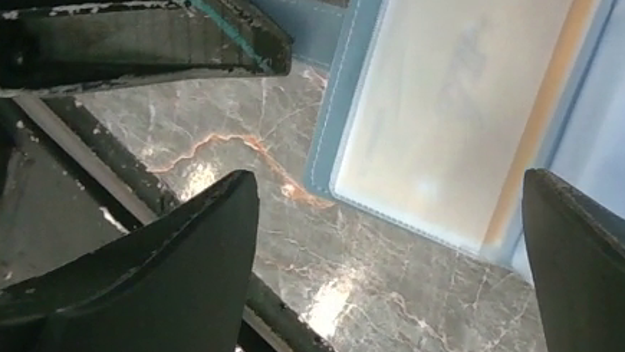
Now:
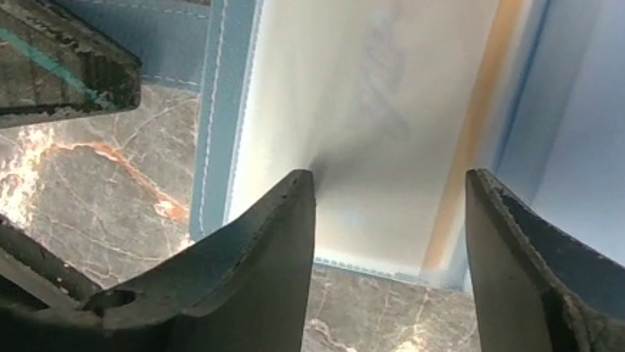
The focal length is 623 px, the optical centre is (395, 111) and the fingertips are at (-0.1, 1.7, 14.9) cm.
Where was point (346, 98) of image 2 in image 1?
[437, 88]
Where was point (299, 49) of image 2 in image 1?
[407, 47]
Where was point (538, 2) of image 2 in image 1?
[594, 28]
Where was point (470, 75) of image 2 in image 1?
[536, 82]
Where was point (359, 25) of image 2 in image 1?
[454, 32]
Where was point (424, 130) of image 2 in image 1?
[495, 123]
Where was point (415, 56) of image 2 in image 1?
[493, 61]
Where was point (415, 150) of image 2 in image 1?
[486, 139]
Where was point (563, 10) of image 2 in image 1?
[614, 36]
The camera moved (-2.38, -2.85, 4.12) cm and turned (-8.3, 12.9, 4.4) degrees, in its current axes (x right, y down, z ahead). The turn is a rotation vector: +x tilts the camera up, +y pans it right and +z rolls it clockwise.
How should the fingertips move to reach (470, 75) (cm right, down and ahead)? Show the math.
Same point in image 1: (536, 82)
Lens distortion: small
With the camera's turn undone = (536, 82) rotated by (8.3, -12.9, -4.4) degrees = (388, -14)
Disparity in y = -14 - 75 = -89 px
Pixels from centre = -14 - 111 = -125 px
Depth = (focal length * move down - pixels from centre * move ahead) / disparity = (623 * (-2.85) - (-125) * 4.12) / (-89) = (-1775.55 - (-515)) / (-89) = -1260.55 / (-89) = 14.2 cm
Right of the camera = (x - centre x) * depth / focal length = (470 - 395) * 14.2 / 623 = 1.7 cm
Down from the camera = (y - centre y) * depth / focal length = (75 - 111) * 14.2 / 623 = -0.8 cm
Offset = (right, down, depth) - fingertips = (1.7, -0.8, 14.2) - (-0.1, 1.7, 14.9) = (1.8, -2.5, -0.7) cm
If I closed now, would that point be between the fingertips? no
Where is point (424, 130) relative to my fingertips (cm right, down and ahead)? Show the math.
Same point in image 1: (495, 123)
Lens distortion: small
With the camera's turn undone = (495, 123) rotated by (8.3, -12.9, -4.4) degrees = (351, 30)
Disparity in y = 30 - 130 = -100 px
Pixels from centre = 30 - 111 = -81 px
Depth = (focal length * move down - pixels from centre * move ahead) / disparity = (623 * (-2.85) - (-81) * 4.12) / (-100) = (-1775.55 - (-333.72)) / (-100) = -1441.83 / (-100) = 14.4 cm
Right of the camera = (x - centre x) * depth / focal length = (424 - 395) * 14.4 / 623 = 0.7 cm
Down from the camera = (y - centre y) * depth / focal length = (130 - 111) * 14.4 / 623 = 0.4 cm
Offset = (right, down, depth) - fingertips = (0.7, 0.4, 14.4) - (-0.1, 1.7, 14.9) = (0.8, -1.3, -0.5) cm
If I closed now, would that point be between the fingertips? maybe
